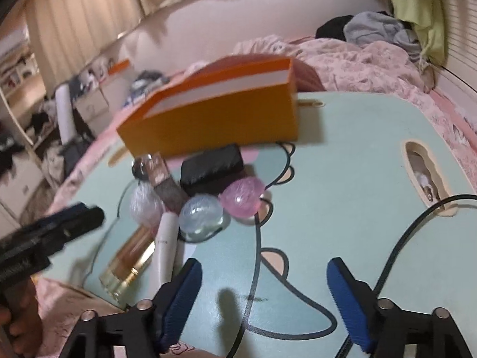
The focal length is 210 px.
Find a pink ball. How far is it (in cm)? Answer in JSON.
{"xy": [244, 198], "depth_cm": 16.5}
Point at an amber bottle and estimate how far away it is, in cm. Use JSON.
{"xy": [129, 267], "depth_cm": 14.6}
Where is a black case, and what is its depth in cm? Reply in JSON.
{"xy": [213, 170], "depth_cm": 17.5}
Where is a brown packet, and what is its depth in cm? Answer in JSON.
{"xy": [166, 184], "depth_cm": 16.4}
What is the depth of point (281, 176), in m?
0.191
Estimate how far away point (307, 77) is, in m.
0.324
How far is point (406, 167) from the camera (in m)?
0.165
